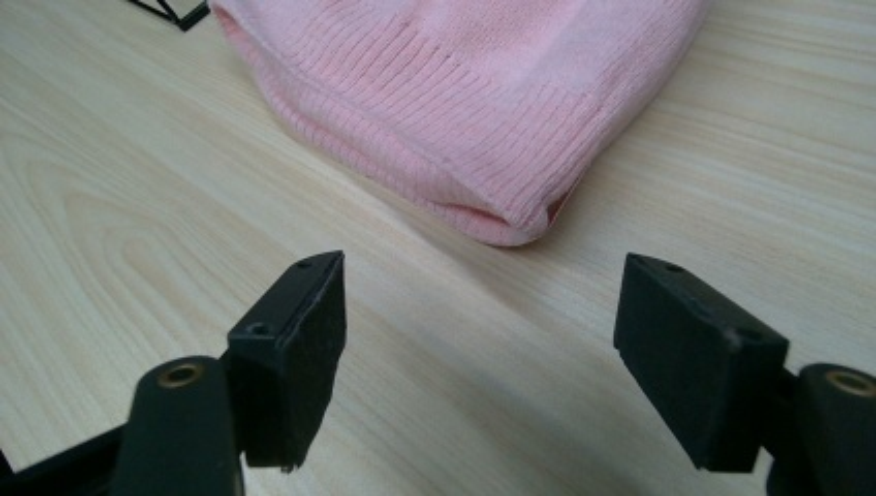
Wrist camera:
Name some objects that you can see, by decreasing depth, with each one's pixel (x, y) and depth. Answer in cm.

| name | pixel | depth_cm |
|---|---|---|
| pink knitted sweater | [482, 114] | 14.5 |
| black metal stand | [713, 373] | 8.2 |
| black metal stand | [186, 430] | 6.6 |

